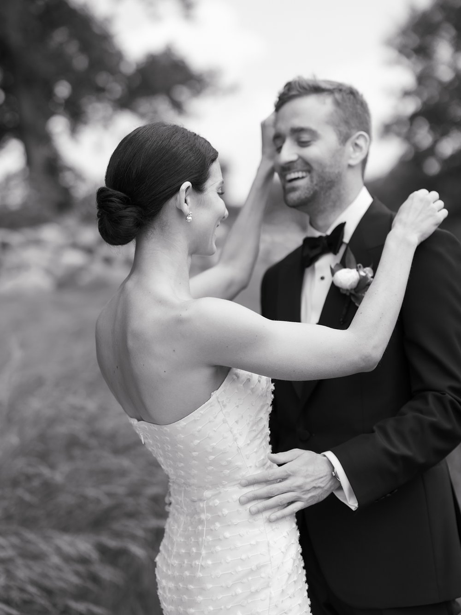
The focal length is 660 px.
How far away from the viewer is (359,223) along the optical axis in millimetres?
2803

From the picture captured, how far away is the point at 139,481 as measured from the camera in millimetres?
4797

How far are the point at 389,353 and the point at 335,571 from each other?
87 cm

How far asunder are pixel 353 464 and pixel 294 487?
0.22 meters

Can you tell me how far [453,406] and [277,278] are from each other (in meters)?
1.15

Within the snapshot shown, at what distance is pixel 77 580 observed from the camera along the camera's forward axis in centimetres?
368

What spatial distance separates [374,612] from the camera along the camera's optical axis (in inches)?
98.0

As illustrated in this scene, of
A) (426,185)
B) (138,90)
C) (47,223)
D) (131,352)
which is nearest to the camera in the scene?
(131,352)

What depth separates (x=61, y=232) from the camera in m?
14.8

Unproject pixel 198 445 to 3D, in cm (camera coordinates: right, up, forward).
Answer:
(-11, -47, 227)

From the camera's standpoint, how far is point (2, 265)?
1220 cm

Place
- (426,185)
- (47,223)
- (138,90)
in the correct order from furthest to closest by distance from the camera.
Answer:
(426,185) > (138,90) > (47,223)

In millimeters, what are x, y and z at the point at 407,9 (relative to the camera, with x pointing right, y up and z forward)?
(7862, 13219, 29250)

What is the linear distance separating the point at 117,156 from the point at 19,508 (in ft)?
8.91

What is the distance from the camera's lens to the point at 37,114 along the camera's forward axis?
18641mm

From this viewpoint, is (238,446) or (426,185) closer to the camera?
(238,446)

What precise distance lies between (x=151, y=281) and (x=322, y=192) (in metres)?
1.10

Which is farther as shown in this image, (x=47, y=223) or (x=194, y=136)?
(x=47, y=223)

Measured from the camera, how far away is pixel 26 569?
12.1 ft

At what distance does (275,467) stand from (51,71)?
17383mm

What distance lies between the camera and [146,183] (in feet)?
7.36

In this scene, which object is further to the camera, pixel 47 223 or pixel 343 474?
pixel 47 223

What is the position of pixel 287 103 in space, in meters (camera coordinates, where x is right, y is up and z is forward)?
(0.27, 0.97, 3.13)
